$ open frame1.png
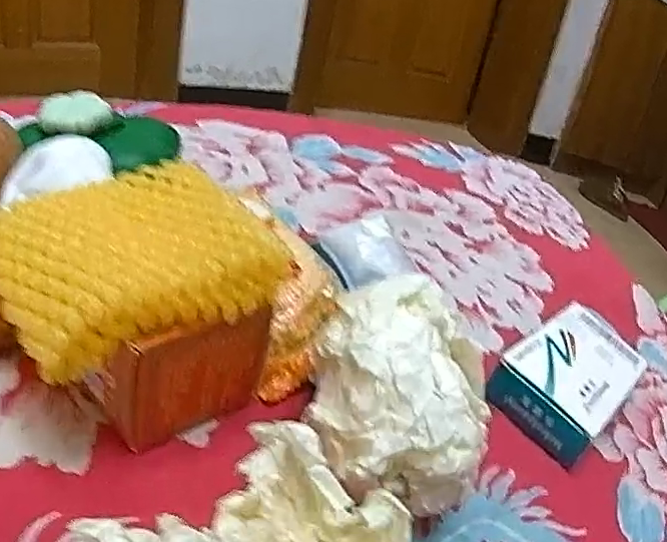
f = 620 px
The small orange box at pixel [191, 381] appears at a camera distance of 6.9 inches.
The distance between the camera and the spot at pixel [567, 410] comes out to 8.7 inches.
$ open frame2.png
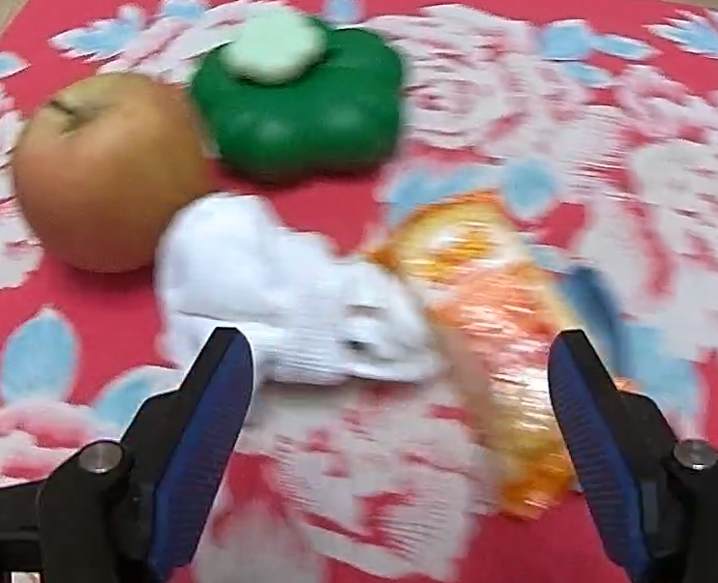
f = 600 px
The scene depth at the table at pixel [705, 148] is 9.9 inches.
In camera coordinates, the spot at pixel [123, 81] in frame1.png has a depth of 74.8 inches.
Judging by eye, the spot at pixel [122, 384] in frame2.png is 7.3 inches from the camera.
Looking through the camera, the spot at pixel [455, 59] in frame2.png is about 11.0 inches away.
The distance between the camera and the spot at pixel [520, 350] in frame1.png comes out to 9.7 inches.
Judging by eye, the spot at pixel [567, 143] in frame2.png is 9.8 inches from the camera.
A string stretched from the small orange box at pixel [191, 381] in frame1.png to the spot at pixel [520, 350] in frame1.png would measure 5.5 inches.
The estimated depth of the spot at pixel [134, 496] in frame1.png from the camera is 6.4 inches.
